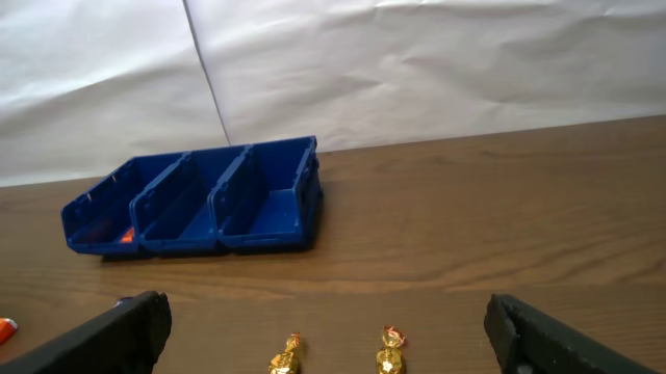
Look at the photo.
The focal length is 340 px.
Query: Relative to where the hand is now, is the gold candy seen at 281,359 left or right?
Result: left
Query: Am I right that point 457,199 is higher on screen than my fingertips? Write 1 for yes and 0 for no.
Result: 1
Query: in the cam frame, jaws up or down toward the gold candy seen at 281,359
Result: down
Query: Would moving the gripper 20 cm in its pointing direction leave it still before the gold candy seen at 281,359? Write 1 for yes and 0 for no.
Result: 0
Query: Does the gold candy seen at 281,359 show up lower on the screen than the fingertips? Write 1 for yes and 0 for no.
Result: 1
